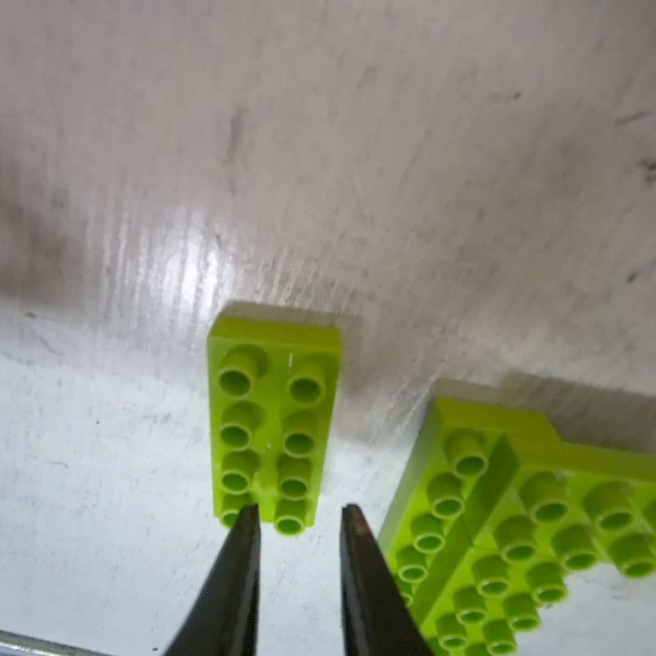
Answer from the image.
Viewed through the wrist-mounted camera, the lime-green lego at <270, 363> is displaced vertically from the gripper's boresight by 1.6 in up.
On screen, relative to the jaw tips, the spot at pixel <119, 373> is higher.
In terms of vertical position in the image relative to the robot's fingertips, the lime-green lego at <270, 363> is further up.
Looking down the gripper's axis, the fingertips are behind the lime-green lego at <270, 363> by 0.4 in.
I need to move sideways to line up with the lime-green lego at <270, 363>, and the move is 0.3 in to the left.
